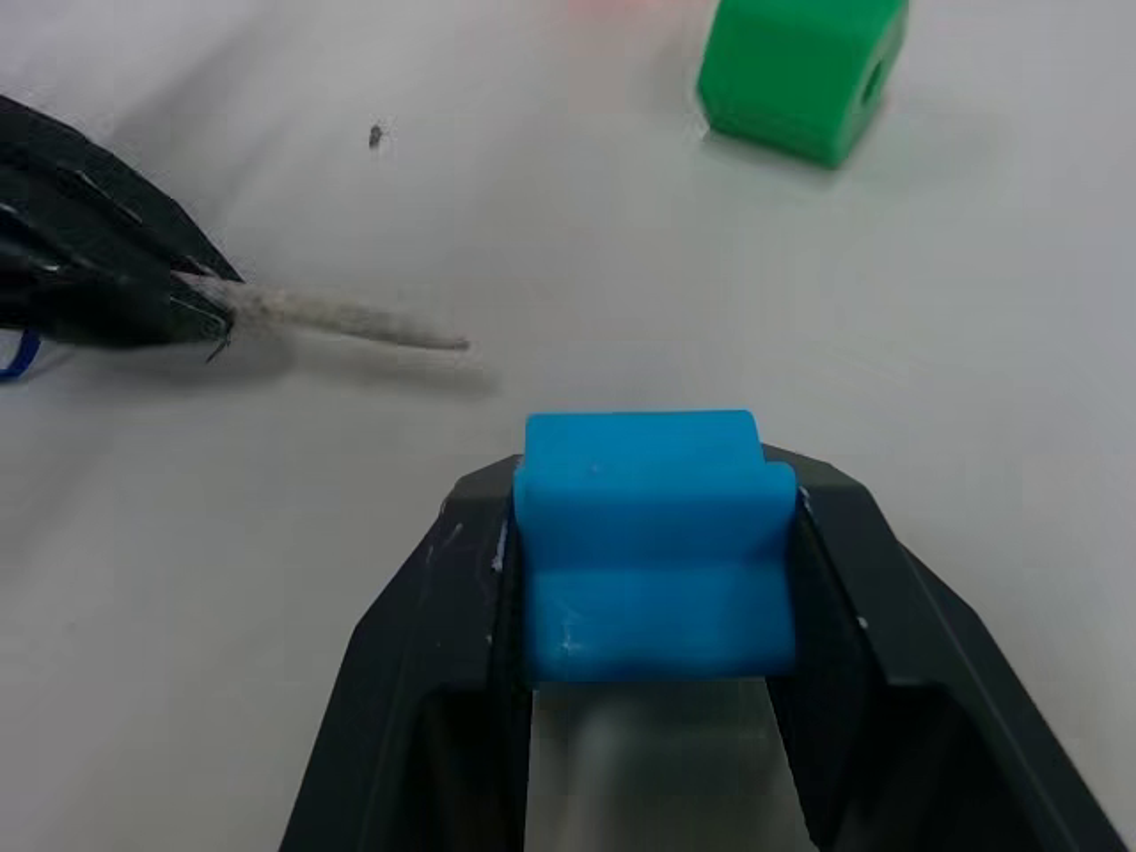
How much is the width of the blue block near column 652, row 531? 28 millimetres.
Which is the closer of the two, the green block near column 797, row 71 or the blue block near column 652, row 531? The blue block.
